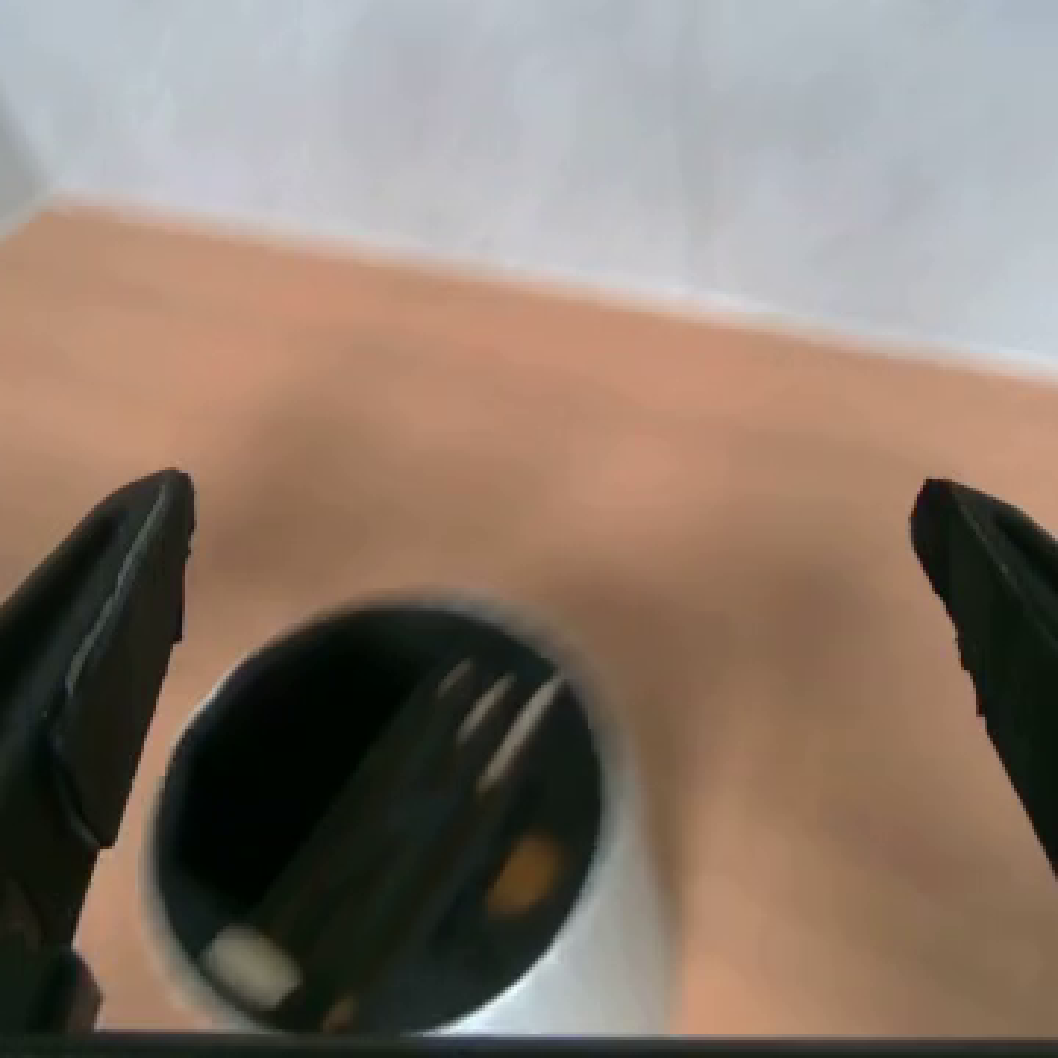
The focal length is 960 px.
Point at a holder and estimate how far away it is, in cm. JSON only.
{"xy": [433, 880], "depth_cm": 26.3}
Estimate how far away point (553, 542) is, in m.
0.625
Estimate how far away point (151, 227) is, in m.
0.993
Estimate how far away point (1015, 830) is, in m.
0.436
